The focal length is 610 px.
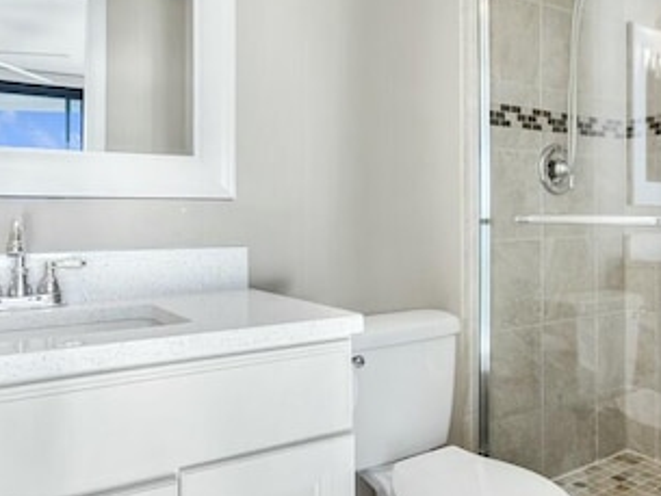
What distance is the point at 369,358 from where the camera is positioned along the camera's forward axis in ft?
5.19

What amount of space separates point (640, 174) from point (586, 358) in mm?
666

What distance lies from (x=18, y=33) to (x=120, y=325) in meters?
0.66

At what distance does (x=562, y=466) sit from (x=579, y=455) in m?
0.08

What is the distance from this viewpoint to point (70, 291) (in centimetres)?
140

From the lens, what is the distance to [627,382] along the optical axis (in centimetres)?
205

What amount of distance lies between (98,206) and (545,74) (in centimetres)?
145

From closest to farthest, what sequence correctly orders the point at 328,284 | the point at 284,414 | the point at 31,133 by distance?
the point at 284,414, the point at 31,133, the point at 328,284

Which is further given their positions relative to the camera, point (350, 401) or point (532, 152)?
point (532, 152)

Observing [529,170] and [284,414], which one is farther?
[529,170]

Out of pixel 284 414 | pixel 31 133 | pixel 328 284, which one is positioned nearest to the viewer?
pixel 284 414

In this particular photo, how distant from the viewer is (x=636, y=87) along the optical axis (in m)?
1.97

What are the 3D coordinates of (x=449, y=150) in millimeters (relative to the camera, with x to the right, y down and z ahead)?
(394, -318, 1930)

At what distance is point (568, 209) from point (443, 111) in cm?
57

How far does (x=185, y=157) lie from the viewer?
154 cm

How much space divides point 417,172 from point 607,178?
27.7 inches

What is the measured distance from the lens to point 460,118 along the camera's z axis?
1.94 meters

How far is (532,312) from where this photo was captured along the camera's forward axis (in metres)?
2.03

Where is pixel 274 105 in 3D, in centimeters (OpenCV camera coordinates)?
(-14, -38, 163)

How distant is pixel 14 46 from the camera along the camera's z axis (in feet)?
4.55

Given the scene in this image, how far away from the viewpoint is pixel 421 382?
1.66m

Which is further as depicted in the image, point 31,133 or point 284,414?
point 31,133

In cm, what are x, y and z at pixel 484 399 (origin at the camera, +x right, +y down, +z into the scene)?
(52, 50, 202)
